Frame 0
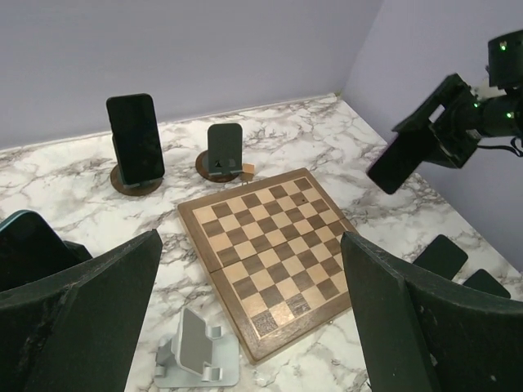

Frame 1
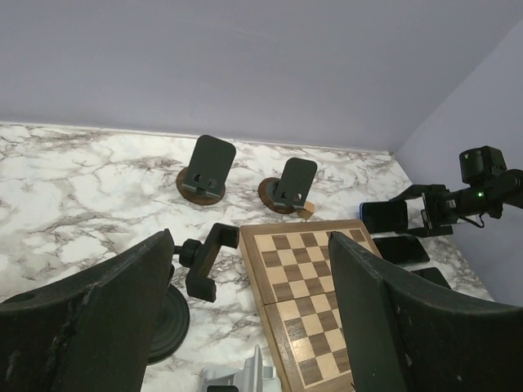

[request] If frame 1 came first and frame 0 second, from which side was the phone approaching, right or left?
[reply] right
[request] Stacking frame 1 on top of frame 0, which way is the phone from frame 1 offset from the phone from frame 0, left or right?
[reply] right
